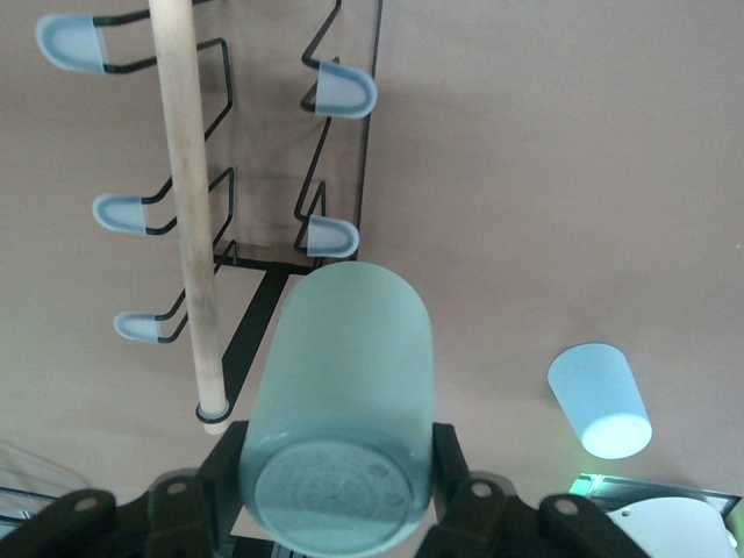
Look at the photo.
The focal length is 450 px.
How wide is the light blue cup located at column 600, row 399, for grasping purposes?
Answer:
~2.6 in
What depth does the camera see the mint green cup located at column 344, row 394 at?
Answer:
~5.2 in
